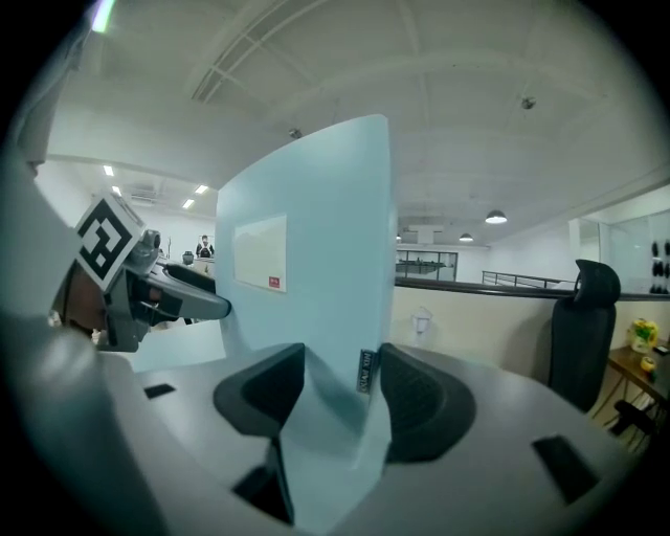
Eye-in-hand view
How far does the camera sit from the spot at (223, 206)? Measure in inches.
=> 6.1 in
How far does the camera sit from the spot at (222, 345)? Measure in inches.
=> 17.7 in
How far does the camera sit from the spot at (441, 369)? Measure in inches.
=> 2.4 in
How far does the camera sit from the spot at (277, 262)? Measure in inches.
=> 4.8 in
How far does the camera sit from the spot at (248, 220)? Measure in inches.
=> 5.4 in
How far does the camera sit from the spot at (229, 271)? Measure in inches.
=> 6.0 in
